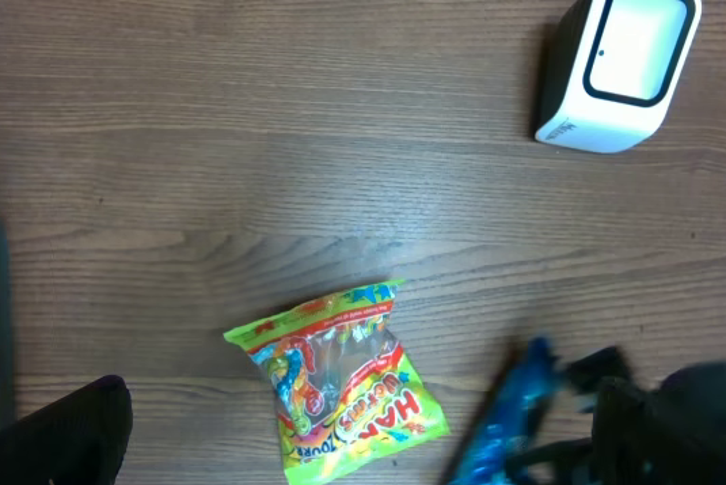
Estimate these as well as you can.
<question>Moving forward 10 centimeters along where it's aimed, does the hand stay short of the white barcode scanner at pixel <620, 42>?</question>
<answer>Yes</answer>
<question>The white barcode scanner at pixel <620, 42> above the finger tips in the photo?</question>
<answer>Yes</answer>
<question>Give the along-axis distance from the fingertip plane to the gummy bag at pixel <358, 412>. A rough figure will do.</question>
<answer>19 centimeters</answer>
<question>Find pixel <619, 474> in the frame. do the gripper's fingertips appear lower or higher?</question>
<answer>Higher</answer>
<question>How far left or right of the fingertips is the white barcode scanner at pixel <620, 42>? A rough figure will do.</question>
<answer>21 centimeters to the right</answer>
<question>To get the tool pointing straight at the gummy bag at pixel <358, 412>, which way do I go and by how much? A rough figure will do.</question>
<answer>0 centimeters to the right, 20 centimeters down</answer>
